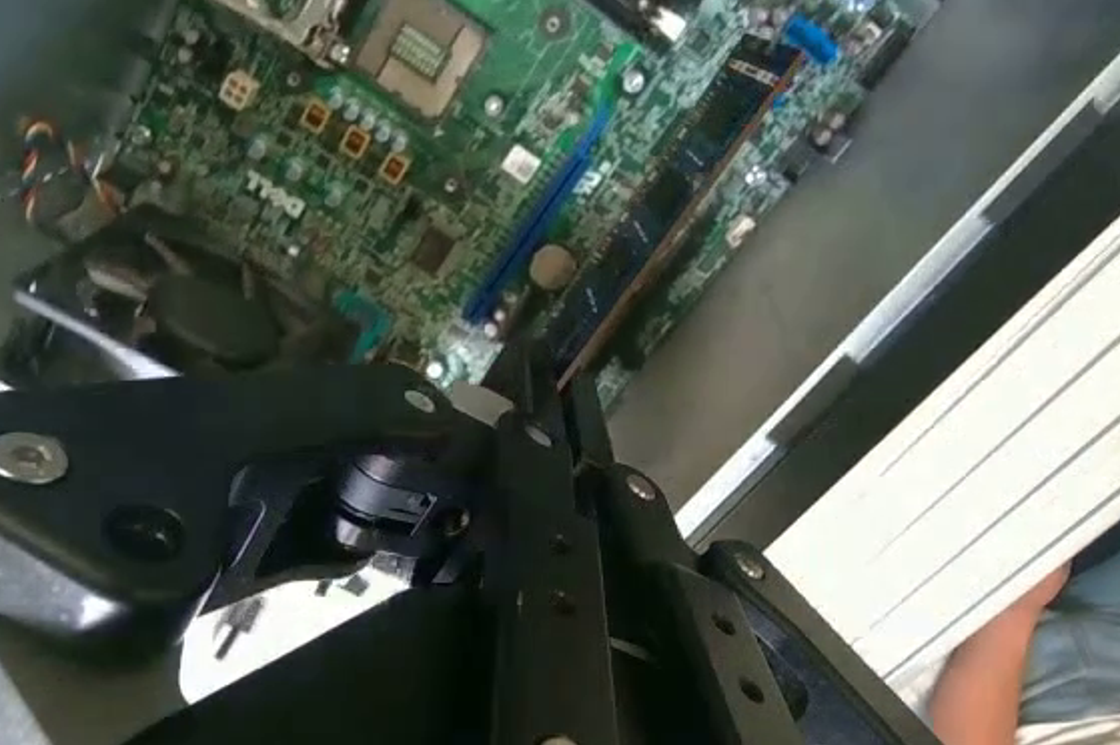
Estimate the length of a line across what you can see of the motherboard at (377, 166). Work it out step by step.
Real size ≈ 29.3 cm
Edges: (111, 166), (808, 166)
Apparent size = 808 − 111 = 697 px
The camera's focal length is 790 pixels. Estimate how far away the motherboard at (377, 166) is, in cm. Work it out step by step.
Depth = focal length × real size ÷ apparent size = 790 × 29.3 ÷ 697 = 33.2 cm
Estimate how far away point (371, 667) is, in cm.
7.3
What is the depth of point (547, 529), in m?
0.094
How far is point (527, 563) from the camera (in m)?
0.086
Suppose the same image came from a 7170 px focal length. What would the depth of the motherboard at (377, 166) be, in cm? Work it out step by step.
Depth = focal length × real size ÷ apparent size = 7170 × 29.3 ÷ 697 = 301.4 cm
